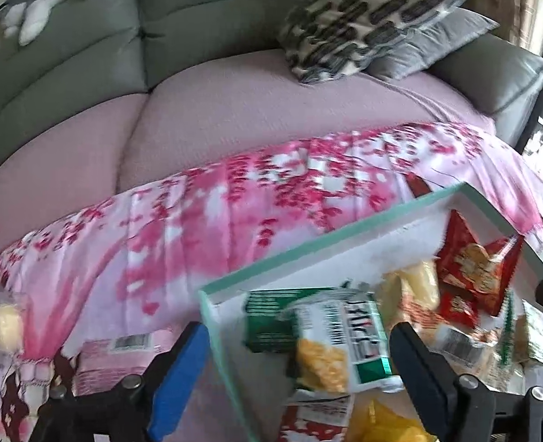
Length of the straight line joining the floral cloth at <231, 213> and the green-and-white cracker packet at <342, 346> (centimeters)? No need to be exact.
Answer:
approximately 18 cm
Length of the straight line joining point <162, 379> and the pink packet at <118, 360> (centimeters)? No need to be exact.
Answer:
approximately 12 cm
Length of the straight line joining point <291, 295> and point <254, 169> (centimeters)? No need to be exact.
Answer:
approximately 19 cm
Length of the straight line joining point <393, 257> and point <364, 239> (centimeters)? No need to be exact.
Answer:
approximately 3 cm
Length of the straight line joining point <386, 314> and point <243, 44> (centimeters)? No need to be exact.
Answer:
approximately 85 cm
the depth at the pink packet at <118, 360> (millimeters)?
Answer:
approximately 159 mm
